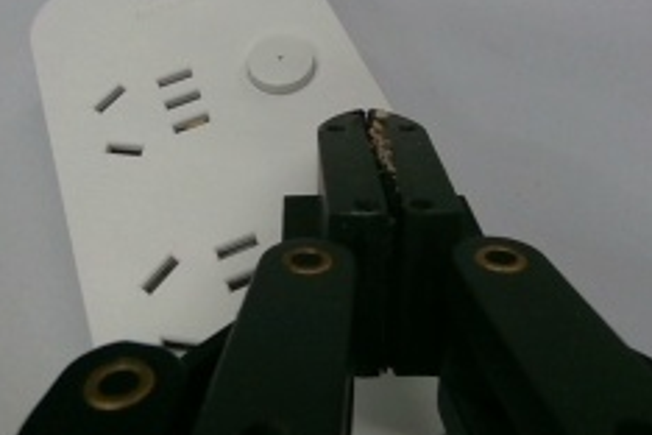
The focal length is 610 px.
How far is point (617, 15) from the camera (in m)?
0.177
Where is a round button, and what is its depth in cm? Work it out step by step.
Position in the image: (282, 59)
Opposite edges: (249, 65), (316, 65)
Span in pixels = 316 - 249 = 67 px
Real span ≈ 1.4 cm
Distance from the camera = focal length * real span / span in pixels = 610 * 1.4 / 67 = 12.7 cm
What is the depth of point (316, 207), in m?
0.089
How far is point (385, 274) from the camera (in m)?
0.079
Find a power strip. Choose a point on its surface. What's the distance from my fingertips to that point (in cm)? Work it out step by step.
Where the fingertips would meet: at (364, 177), depth ≈ 11.2 cm
Power strip: at (202, 65), depth ≈ 13.3 cm
Ahead = object depth - fingertip depth = 13.3 - 11.2 = 2.1 cm
Right of the fingertips ≈ -3.4 cm
Down from the fingertips ≈ -2.3 cm
Distance = sqrt(ahead^2 + right^2 + down^2) = sqrt(2.1^2 + (-3.4)^2 + (-2.3)^2) = 4.6 cm
